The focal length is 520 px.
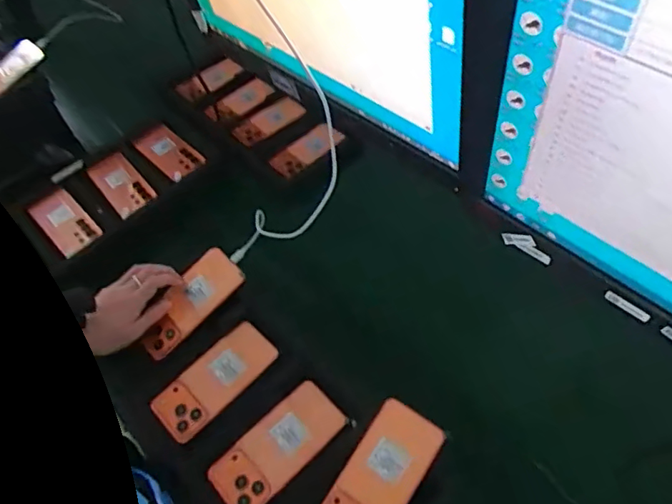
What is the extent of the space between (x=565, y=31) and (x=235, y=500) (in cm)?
54.9

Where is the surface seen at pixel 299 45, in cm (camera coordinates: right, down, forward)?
(-3.2, -18.5, 46.7)

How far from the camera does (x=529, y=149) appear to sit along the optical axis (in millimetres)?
333

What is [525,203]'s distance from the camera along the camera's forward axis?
373mm

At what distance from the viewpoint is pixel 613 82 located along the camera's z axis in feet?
0.852

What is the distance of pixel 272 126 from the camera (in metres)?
1.119

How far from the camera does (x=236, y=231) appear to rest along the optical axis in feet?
3.064

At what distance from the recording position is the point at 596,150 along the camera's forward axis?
29.6 centimetres

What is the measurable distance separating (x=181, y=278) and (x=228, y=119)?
537 millimetres

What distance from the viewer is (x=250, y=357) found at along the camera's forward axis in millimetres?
677

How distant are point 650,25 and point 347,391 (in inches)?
20.51

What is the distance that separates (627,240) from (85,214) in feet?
2.966

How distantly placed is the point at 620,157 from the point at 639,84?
1.91 inches

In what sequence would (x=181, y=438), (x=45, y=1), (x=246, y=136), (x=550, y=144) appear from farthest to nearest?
(x=45, y=1)
(x=246, y=136)
(x=181, y=438)
(x=550, y=144)

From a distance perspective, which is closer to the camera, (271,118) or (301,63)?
(301,63)

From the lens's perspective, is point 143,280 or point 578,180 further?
point 143,280

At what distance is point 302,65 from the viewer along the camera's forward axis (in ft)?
1.645

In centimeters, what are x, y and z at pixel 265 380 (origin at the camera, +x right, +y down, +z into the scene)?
(-8.9, 16.3, 66.1)

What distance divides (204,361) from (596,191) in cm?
52.0

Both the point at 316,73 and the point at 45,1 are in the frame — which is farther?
the point at 45,1

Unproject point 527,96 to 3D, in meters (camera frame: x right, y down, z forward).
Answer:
(0.112, -0.091, 0.305)

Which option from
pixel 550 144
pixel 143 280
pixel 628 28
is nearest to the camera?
pixel 628 28

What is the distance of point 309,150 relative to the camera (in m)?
1.036
